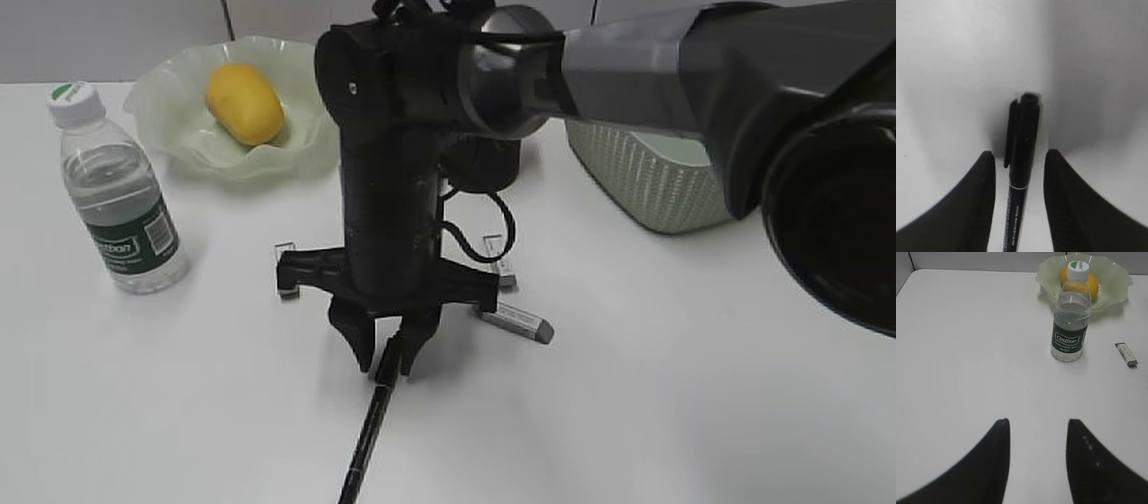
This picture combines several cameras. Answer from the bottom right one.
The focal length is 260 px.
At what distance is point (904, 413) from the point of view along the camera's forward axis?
404 mm

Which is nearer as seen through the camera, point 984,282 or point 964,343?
point 964,343

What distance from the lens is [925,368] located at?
1.514ft

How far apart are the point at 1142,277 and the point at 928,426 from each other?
0.63 metres

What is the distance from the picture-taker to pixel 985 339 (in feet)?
1.68

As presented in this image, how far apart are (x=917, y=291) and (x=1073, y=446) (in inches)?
24.58

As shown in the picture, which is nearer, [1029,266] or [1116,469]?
[1116,469]

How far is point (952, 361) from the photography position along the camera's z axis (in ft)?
1.55

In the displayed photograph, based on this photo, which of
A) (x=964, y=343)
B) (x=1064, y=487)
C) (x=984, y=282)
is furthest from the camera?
(x=984, y=282)

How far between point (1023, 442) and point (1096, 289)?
1.290ft

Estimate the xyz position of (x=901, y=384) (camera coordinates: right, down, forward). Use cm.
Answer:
(-19.9, 1.0, 44.0)

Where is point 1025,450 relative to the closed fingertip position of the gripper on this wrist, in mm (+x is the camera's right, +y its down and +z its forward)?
(-2, 69, 244)

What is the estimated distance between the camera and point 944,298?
59.9 centimetres

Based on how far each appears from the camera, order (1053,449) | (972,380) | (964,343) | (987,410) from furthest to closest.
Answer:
(964,343) → (972,380) → (987,410) → (1053,449)

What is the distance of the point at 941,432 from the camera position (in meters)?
0.38

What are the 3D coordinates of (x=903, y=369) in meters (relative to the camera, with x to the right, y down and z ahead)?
(-0.206, -0.015, 0.461)

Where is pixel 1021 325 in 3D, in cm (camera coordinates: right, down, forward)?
(-0.1, -11.1, 54.0)

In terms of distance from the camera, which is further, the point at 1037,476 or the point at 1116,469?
the point at 1037,476

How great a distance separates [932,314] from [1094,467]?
55.1 cm

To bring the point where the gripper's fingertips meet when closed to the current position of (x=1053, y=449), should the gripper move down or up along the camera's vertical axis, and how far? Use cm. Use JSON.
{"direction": "down", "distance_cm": 6.9}

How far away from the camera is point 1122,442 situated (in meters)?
0.37

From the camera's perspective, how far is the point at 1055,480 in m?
0.34

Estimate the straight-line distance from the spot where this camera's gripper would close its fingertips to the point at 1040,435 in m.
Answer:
0.27

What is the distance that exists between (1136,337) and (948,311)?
1.312 ft

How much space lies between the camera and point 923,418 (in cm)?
39.8

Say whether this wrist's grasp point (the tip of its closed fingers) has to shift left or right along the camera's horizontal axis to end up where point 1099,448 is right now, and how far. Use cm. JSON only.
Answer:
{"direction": "right", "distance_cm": 2.0}

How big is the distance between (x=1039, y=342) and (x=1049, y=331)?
0.135ft
